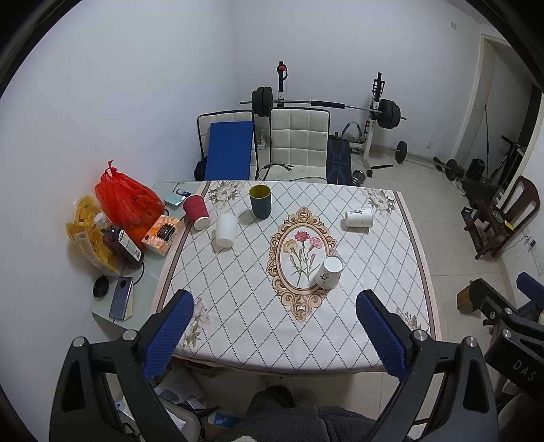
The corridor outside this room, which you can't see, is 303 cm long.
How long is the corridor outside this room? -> 303 cm.
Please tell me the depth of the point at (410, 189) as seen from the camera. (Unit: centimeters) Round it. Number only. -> 196
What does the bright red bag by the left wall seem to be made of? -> It seems to be made of thin plastic.
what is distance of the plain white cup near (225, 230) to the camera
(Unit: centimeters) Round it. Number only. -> 65
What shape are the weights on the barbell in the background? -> Round, like discs.
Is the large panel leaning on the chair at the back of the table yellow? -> No, it's blue.
